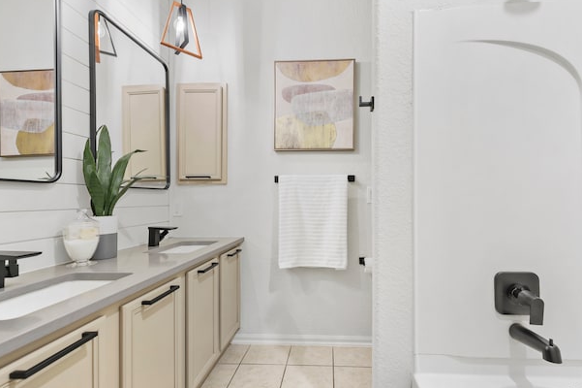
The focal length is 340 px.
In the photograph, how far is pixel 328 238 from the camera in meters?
2.50

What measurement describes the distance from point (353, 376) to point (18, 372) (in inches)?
74.6

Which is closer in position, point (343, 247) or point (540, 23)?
point (540, 23)

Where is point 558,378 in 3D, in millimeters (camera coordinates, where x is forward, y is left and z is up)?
(818, -658, -454)

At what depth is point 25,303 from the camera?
44.6 inches

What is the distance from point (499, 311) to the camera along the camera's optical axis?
82 cm

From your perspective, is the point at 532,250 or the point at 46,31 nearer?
the point at 532,250

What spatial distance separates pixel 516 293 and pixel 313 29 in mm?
2385

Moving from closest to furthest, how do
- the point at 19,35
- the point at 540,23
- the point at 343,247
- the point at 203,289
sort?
the point at 540,23, the point at 19,35, the point at 203,289, the point at 343,247

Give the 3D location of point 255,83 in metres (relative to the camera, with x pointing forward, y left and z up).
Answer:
(2.67, 0.28, 0.87)

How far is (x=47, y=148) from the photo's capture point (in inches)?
59.3

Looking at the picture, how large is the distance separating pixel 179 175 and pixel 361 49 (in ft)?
5.62

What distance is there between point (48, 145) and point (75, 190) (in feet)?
0.84

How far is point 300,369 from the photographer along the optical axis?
225cm

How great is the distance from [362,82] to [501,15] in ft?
5.94

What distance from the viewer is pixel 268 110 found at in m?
2.66

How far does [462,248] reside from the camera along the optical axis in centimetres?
84

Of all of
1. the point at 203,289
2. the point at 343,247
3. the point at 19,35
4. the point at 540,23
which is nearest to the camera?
the point at 540,23

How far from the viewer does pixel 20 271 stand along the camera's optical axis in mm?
1356

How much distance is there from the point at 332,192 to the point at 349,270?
62cm

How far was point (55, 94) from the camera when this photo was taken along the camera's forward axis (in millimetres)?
1557

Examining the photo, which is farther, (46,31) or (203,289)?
(203,289)

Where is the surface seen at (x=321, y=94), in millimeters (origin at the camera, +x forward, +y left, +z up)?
(2582, -232, 762)
